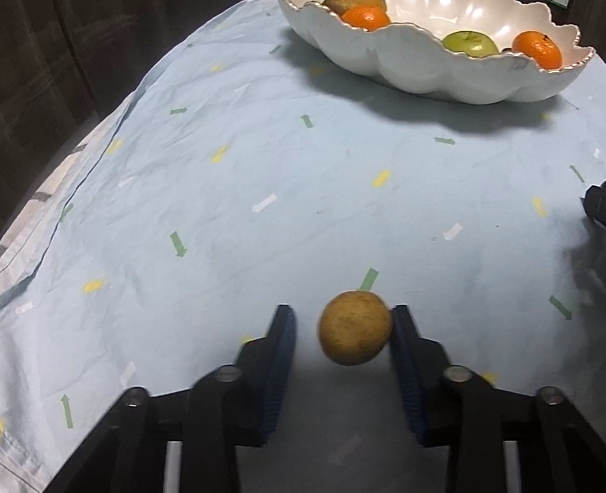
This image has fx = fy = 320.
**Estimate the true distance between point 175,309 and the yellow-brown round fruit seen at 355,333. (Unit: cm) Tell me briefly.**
Point 175,309 and the yellow-brown round fruit seen at 355,333 are 8.1 cm apart.

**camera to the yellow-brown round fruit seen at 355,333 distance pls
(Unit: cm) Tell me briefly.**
The yellow-brown round fruit seen at 355,333 appears at a camera distance of 10.5 cm.

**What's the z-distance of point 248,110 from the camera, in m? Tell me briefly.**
Point 248,110 appears at a camera distance of 0.209 m.

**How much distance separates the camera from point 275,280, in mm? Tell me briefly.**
The estimated depth of point 275,280 from the camera is 141 mm.

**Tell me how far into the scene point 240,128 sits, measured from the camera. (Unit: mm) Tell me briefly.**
The distance between the lens and point 240,128 is 198 mm.

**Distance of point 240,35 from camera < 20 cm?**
No.

